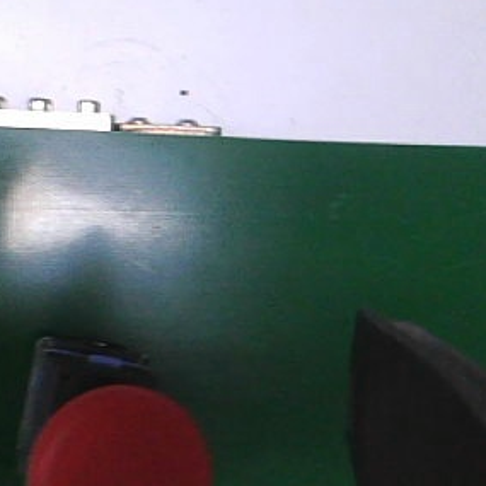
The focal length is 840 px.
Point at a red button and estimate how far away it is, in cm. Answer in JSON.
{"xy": [118, 474], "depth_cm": 17.3}
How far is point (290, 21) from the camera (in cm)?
32.9
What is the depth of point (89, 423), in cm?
17.5
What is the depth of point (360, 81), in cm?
33.4
